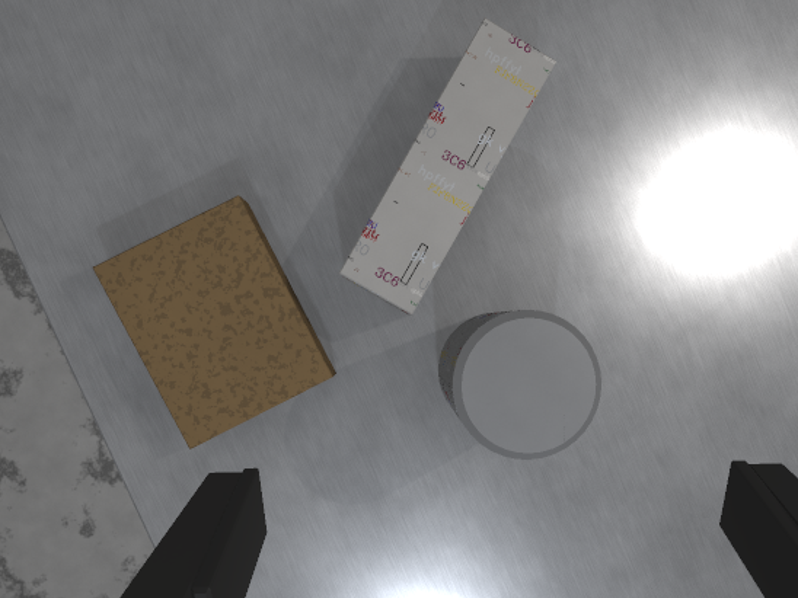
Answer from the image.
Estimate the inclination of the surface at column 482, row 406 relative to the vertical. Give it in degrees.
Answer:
90
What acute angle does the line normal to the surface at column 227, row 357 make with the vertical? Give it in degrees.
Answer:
0
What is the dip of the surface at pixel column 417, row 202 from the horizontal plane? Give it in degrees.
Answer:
0
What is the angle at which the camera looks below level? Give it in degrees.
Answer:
88
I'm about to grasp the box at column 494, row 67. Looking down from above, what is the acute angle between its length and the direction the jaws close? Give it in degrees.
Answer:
59
